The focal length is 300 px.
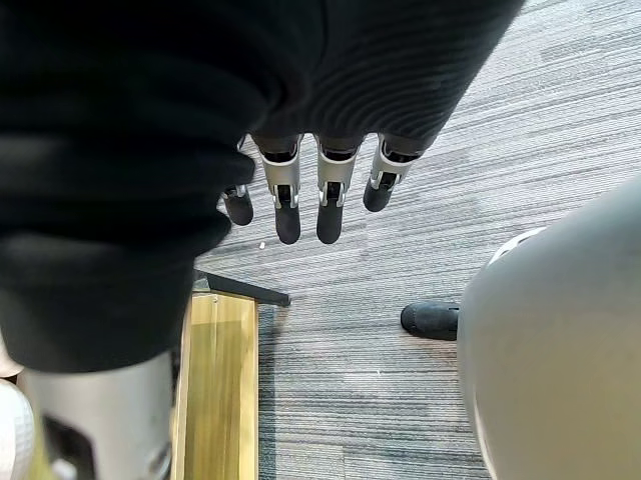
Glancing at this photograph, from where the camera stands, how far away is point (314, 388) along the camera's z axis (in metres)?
0.574

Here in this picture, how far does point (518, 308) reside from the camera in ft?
0.480

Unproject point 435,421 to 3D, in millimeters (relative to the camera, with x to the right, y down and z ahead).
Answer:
(199, 277, 488)

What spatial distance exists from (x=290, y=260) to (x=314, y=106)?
593 mm

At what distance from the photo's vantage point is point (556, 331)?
0.421 ft

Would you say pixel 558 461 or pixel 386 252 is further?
pixel 386 252

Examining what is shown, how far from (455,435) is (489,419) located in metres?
0.402

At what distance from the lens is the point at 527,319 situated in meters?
0.141

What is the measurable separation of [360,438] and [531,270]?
0.494m

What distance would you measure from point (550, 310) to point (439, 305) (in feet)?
1.310

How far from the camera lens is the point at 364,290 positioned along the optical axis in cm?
57.9

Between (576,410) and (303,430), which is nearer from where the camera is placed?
(576,410)

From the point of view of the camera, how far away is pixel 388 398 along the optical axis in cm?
52.2

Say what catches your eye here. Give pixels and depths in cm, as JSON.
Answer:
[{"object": "striped carpet", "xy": [401, 251], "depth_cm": 56.8}]

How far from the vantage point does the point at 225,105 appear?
0.045 metres

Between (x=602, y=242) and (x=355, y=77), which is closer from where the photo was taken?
(x=355, y=77)

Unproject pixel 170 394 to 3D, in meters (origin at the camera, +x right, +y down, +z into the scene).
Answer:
(-0.028, 0.028, 0.060)

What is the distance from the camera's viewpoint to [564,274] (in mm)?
133
